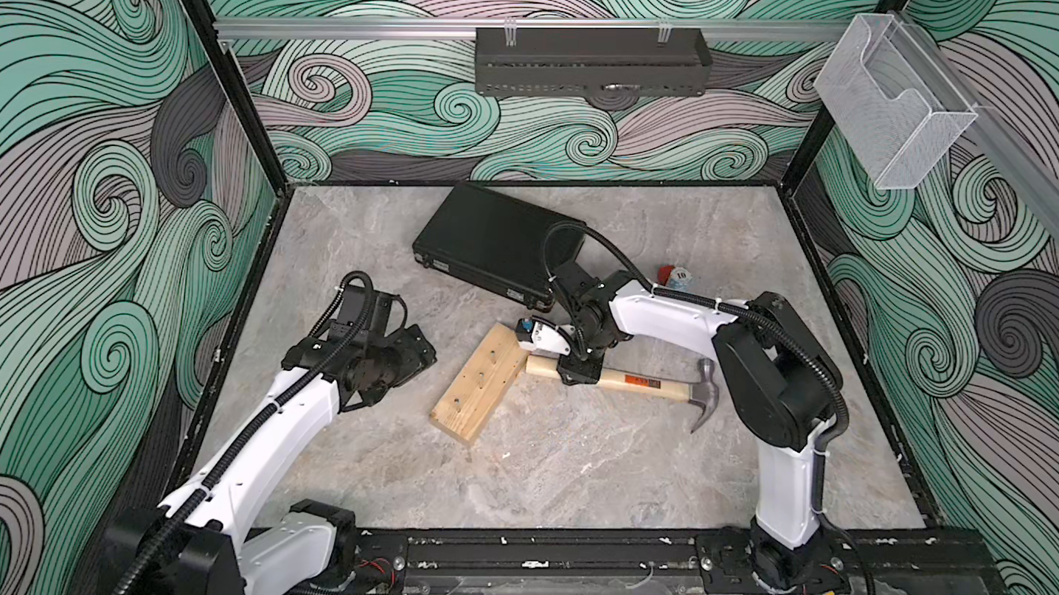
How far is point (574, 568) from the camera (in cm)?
75.8
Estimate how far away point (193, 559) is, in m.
0.388
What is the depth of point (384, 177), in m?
1.262
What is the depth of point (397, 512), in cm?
79.8
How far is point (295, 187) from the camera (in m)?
1.252
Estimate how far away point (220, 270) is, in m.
1.038
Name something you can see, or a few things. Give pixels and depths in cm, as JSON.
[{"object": "black hard case", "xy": [485, 237], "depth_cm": 129.6}]
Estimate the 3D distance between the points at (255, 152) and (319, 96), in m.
0.206
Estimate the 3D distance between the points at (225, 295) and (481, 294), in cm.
50.4
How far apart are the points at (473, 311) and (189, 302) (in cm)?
49.9
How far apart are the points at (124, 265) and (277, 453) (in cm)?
48.6
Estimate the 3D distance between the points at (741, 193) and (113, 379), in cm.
121.6
